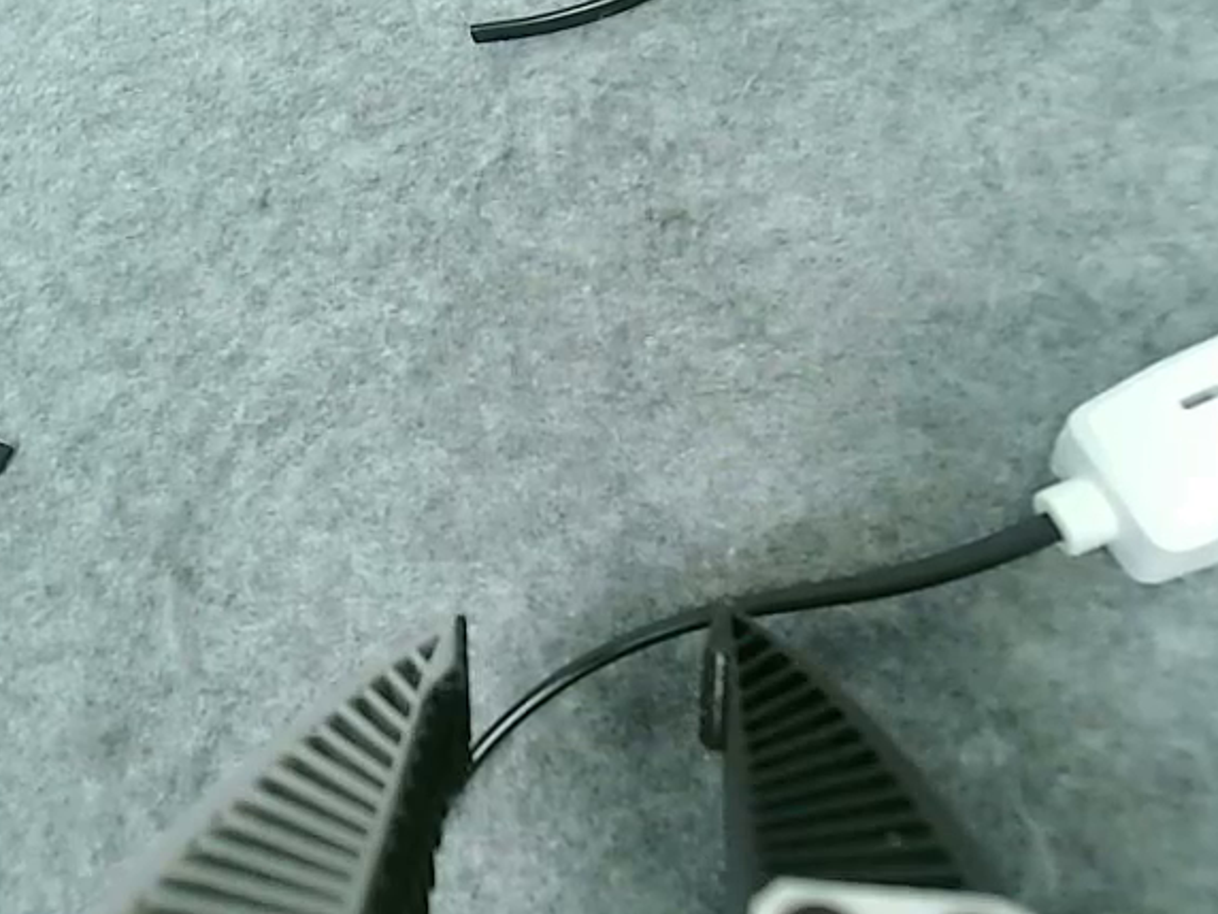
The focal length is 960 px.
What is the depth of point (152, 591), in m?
0.205
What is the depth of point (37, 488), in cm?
22.5
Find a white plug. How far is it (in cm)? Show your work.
Location: (1153, 454)
Opposite edges: (1142, 373), (1142, 580)
Size in pixels = 580 − 373 = 207 px
Real size ≈ 3.2 cm
Depth = focal length × real size / size in pixels = 960 × 3.2 / 207 = 14.8 cm
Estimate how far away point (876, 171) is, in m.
0.203
